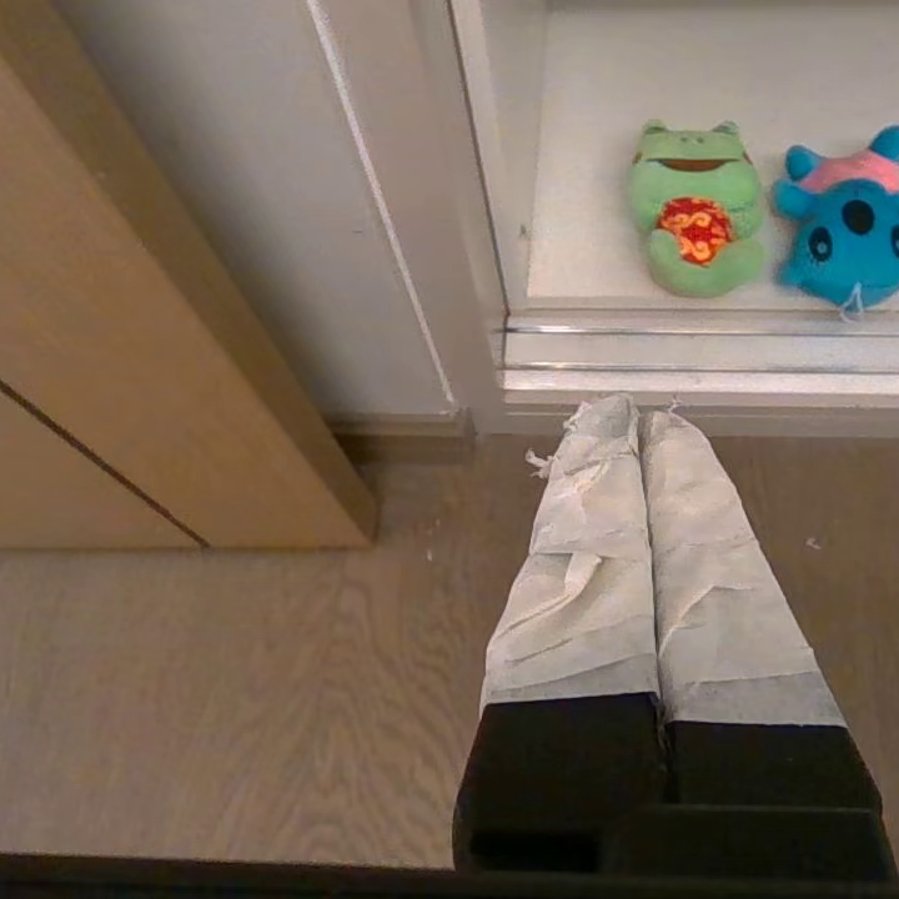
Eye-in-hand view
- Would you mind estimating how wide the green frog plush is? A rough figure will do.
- 13 cm
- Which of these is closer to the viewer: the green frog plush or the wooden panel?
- the wooden panel
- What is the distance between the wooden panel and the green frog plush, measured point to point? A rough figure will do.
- 55 cm
